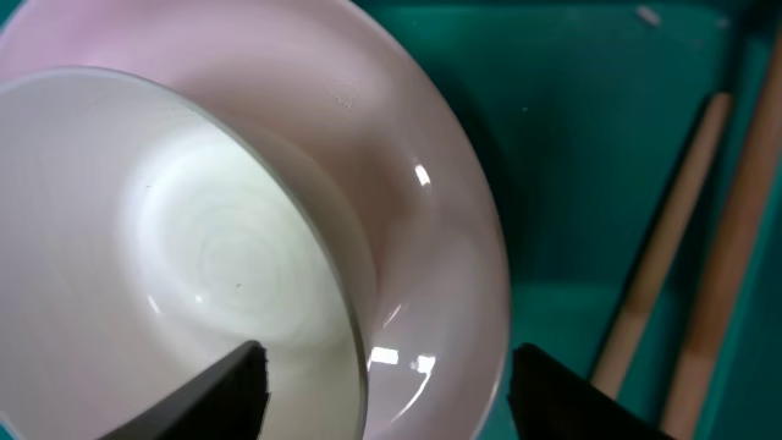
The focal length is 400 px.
how far do I still have to push forward to be even with the bowl at (x=183, y=245)
Measure in centimetres. Roughly is fine. Tell me briefly. Close to 5 cm.
Compute the lateral displacement of the bowl at (x=183, y=245) from the center of the fingertips. Measure in centimetres. Roughly is fine. Tell me briefly. It comes to 7 cm left.
How far away is the plate at (x=440, y=208) from the hand's fingertips (centimetres)? Roughly is fine. Tell me briefly. Roughly 4 cm.
